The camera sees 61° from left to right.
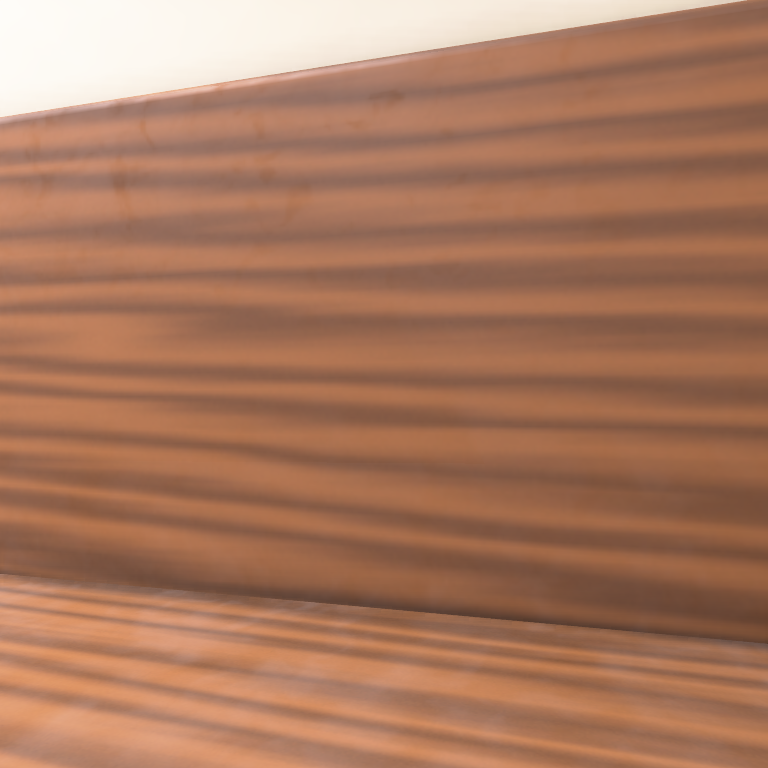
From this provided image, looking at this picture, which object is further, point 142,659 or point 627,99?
point 627,99

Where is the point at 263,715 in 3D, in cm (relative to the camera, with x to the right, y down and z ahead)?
(-5.6, 15.3, 30.2)

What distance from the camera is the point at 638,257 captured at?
15.33 inches

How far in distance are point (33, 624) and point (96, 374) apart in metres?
0.180

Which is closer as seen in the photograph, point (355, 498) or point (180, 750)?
point (180, 750)

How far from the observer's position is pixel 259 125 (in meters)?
0.457

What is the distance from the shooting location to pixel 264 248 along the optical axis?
18.03 inches

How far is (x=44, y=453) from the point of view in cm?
51.5

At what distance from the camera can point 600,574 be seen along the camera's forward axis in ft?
1.307

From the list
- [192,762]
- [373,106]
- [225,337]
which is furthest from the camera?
[225,337]

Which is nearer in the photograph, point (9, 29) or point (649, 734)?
point (649, 734)

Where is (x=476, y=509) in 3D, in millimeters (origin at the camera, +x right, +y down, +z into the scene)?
(59, 80, 419)

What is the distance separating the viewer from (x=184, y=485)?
1.573 ft

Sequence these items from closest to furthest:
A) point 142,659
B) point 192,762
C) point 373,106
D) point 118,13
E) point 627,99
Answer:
point 192,762 → point 142,659 → point 627,99 → point 373,106 → point 118,13

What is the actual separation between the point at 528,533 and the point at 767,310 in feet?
0.622

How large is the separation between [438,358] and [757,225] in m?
0.199

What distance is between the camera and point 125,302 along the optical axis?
0.491 metres

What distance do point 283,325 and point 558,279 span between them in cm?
18.6

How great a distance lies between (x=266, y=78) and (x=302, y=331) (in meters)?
0.179

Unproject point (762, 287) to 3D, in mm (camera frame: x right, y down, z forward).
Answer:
(215, -55, 371)

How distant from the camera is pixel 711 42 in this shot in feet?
1.235

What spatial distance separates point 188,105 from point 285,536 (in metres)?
0.317

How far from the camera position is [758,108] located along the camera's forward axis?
0.370 m
